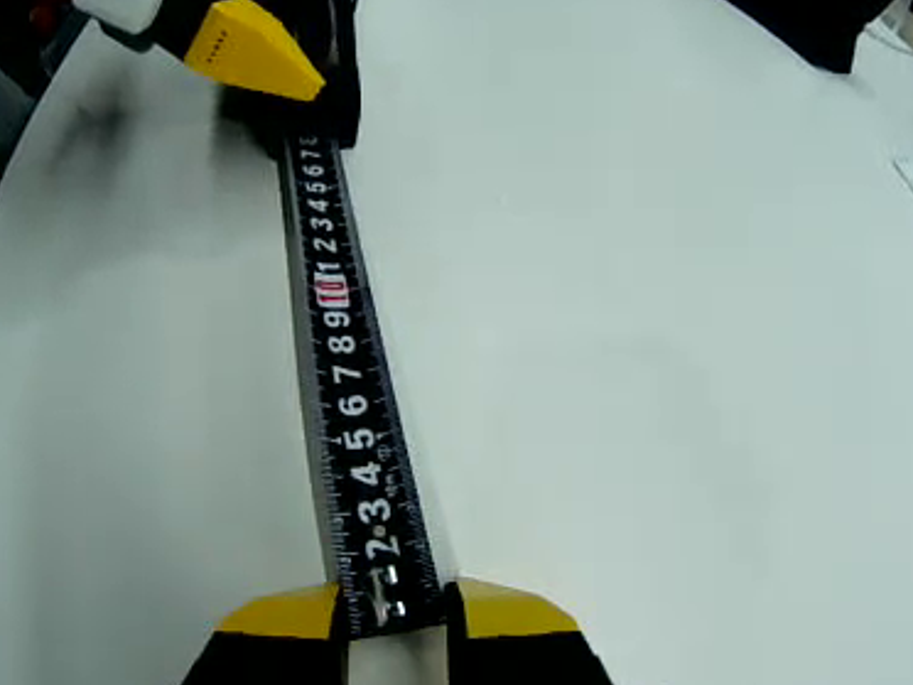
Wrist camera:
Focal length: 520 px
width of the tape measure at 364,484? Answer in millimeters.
Roughly 25mm.
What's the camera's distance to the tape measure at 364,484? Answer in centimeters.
About 12.6cm.
